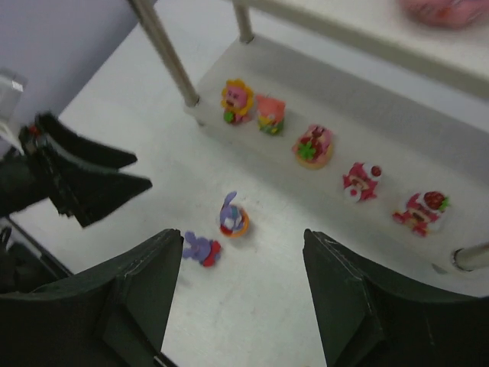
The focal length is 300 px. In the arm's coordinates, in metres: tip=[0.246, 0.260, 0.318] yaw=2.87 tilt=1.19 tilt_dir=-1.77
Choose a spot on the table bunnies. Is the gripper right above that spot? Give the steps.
Table bunnies: at (231, 218)
Spot straight below the gripper: (278, 261)
Gap right in the picture ≈ -0.058 m
Gap up in the picture ≈ 0.055 m
Picture right, in the arm's axes = (cos(yaw), sin(yaw)) = (cos(2.87), sin(2.87)) = (-0.963, 0.268)
Picture up, in the arm's axes = (-sin(yaw), cos(yaw)) = (-0.268, -0.963)
Move = gap right × picture right + gap up × picture up = -0.058 × (-0.963, 0.268) + 0.055 × (-0.268, -0.963) = (0.041, -0.069) m
Goal = tip + move = (0.246, 0.260) + (0.041, -0.069) = (0.287, 0.191) m
Distance to move = √(0.041² + (-0.069)²) = 0.080 m
Lined up (within 0.02 m)? 0.080 ≥ 0.02, so no
